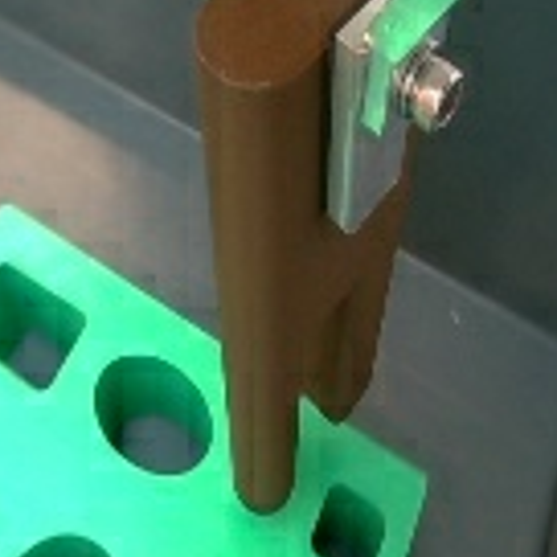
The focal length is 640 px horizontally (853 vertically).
point (354, 260) depth - 17.3 centimetres
distant one of point (2, 301), point (2, 161) - point (2, 161)
distance from camera to point (129, 14) - 39.6 centimetres
d(point (2, 301), point (354, 260)) - 21.6 centimetres
point (419, 403) depth from viewpoint - 34.8 centimetres
depth of point (145, 366) - 30.0 centimetres
line length point (2, 161) to point (129, 14) - 10.5 centimetres
point (124, 38) depth estimate - 40.8 centimetres
